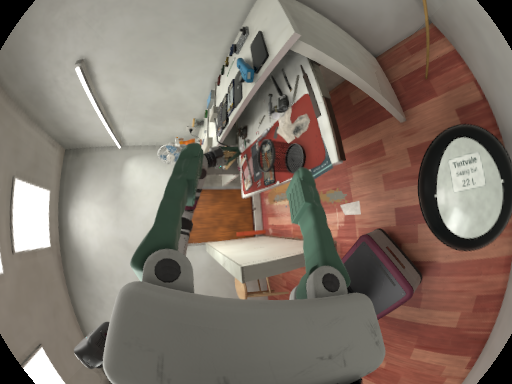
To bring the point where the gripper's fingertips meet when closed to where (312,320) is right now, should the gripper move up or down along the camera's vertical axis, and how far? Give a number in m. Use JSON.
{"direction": "down", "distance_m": 0.051}

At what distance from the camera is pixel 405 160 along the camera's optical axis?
65.4 centimetres

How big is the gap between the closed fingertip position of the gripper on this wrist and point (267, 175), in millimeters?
472

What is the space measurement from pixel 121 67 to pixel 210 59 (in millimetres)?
534

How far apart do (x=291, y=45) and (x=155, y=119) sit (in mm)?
1341

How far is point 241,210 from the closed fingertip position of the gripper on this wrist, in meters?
1.893

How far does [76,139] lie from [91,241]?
3.554 ft

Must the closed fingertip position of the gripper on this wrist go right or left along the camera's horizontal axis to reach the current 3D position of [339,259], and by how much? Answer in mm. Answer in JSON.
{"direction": "right", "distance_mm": 48}

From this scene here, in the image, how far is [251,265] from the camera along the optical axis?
2.667ft

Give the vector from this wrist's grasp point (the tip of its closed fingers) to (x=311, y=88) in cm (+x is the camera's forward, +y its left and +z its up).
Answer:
(25.2, -15.0, 25.3)

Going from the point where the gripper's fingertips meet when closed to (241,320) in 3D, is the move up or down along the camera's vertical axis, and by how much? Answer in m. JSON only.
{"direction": "down", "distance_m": 0.047}

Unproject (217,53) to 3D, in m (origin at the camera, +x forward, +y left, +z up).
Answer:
(0.721, 0.205, 0.738)

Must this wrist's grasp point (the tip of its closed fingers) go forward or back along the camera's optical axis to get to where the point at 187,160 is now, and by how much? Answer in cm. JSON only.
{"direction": "back", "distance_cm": 2.9}

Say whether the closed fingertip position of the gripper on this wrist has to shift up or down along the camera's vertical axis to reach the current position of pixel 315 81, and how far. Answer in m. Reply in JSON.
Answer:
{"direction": "up", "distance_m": 0.269}

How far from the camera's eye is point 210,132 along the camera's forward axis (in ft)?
3.391

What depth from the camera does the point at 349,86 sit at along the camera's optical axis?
2.993 ft

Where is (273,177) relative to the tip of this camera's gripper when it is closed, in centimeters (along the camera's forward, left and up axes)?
(43.5, -6.3, 3.2)

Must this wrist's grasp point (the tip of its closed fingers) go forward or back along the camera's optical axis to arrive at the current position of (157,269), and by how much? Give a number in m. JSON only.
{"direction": "back", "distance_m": 0.086}

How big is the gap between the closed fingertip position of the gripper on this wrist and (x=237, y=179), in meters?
1.935

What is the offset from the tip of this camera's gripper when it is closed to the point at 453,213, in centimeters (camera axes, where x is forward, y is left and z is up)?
(7.8, -45.1, -6.4)
